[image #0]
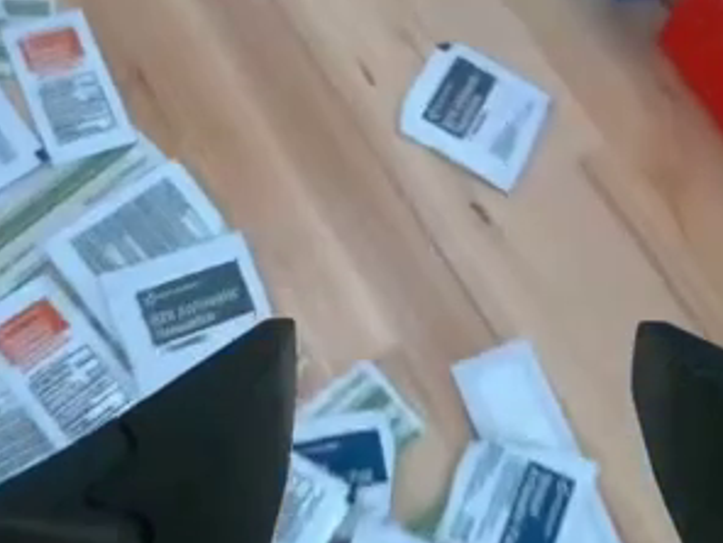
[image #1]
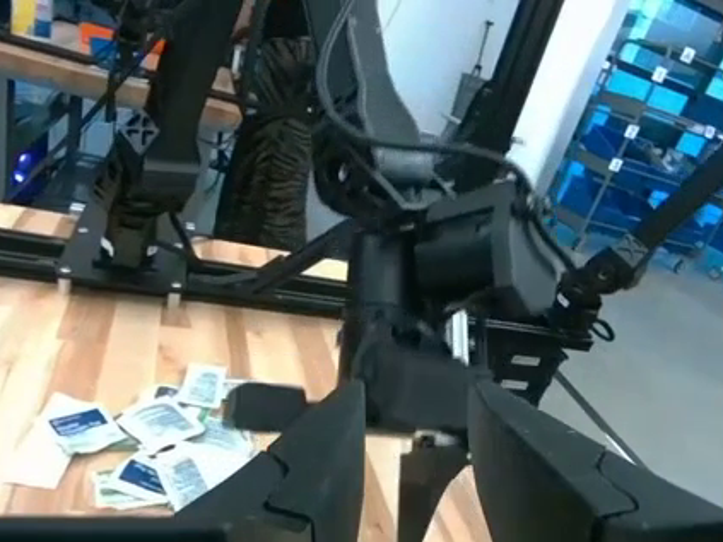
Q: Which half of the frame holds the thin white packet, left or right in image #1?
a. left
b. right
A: a
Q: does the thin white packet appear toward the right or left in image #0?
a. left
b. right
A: b
